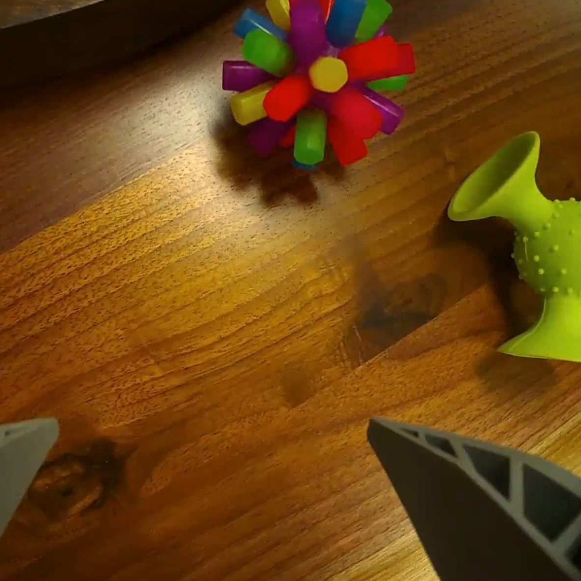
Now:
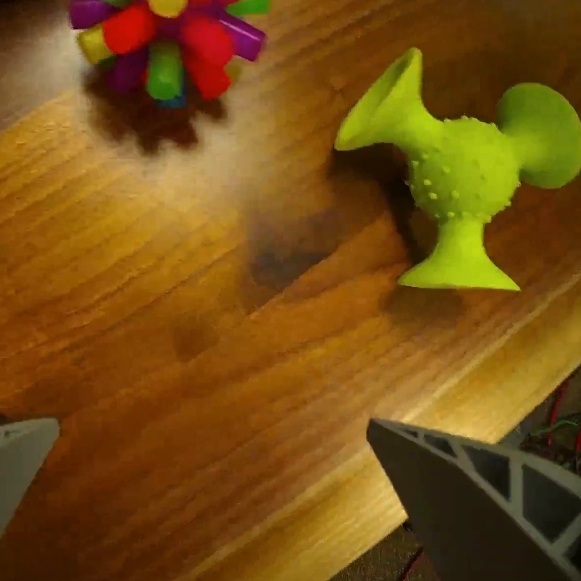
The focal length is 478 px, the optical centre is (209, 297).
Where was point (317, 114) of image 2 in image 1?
[429, 181]
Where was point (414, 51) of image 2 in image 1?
[532, 134]
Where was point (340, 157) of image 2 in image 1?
[451, 225]
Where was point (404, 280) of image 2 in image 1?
[505, 348]
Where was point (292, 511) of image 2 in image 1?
[375, 563]
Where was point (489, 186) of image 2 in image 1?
out of view
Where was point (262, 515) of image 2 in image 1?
[347, 565]
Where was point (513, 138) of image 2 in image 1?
out of view
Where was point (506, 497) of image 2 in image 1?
on the gripper
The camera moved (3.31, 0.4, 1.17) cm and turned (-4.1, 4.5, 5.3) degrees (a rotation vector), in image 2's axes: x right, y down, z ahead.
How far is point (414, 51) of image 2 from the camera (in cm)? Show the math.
In image 1: (532, 134)
Lens distortion: too large to triangulate
Depth ≈ 17.7 cm
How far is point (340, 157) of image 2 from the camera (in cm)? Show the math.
In image 1: (451, 225)
Lens distortion: small
With the camera's turn undone = (451, 225) rotated by (4.1, -4.5, -5.3) degrees = (400, 173)
Shift in x = 400 - 340 = 60 px
Pixels from centre = 400 - 209 = 191 px
Depth = (focal length * move right - pixels from centre * move ahead) / shift = (478 * 3.31 - 191 * 1.17) / 60 = (1582.18 - 223.47) / 60 = 1358.71 / 60 = 22.6 cm
